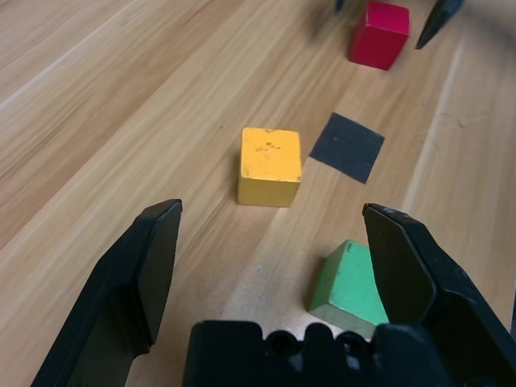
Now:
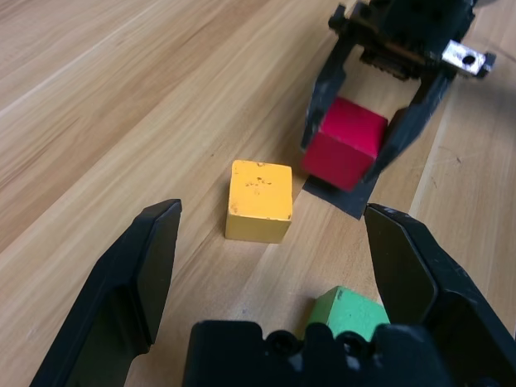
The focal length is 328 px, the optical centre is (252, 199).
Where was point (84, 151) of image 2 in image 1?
[98, 126]
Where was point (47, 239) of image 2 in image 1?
[70, 208]
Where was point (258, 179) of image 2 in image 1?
[268, 144]
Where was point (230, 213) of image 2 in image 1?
[243, 176]
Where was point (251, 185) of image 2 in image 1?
[261, 150]
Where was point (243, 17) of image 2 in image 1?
out of view
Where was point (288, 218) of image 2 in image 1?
[297, 179]
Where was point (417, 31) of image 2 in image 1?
out of view
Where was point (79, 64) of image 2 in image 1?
[87, 44]
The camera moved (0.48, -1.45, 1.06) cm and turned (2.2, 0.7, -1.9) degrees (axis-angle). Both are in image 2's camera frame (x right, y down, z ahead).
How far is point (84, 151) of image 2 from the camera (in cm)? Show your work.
Match in image 1: (98, 126)
Lens distortion: small
With the camera's turn undone = (98, 126) rotated by (-2.2, -0.7, 1.9) degrees = (97, 134)
Disparity in y = 134 - 151 = -17 px
Pixels from centre = 134 - 199 = -65 px
Depth = (focal length × move down - pixels from centre × move ahead) / disparity = (328 × (-1.45) - (-65) × 1.06) / (-17) = (-475.6 - (-68.9)) / (-17) = -406.7 / (-17) = 23.9 cm
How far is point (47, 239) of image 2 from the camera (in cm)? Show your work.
Match in image 1: (70, 208)
Lens distortion: small
With the camera's turn undone = (70, 208) rotated by (-2.2, -0.7, 1.9) degrees = (64, 215)
Disparity in y = 215 - 239 = -24 px
Pixels from centre = 215 - 199 = 16 px
Depth = (focal length × move down - pixels from centre × move ahead) / disparity = (328 × (-1.45) - 16 × 1.06) / (-24) = (-475.6 - 16.96) / (-24) = -492.56 / (-24) = 20.5 cm
